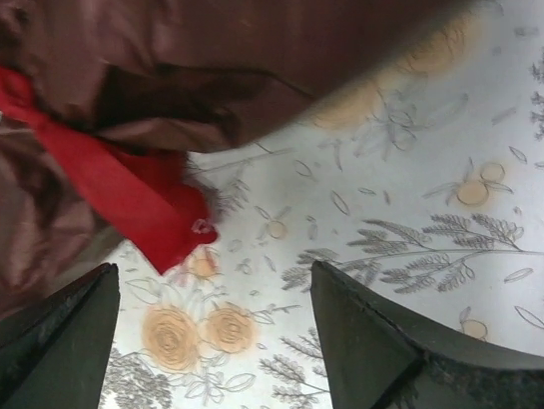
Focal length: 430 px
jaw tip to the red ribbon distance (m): 0.070
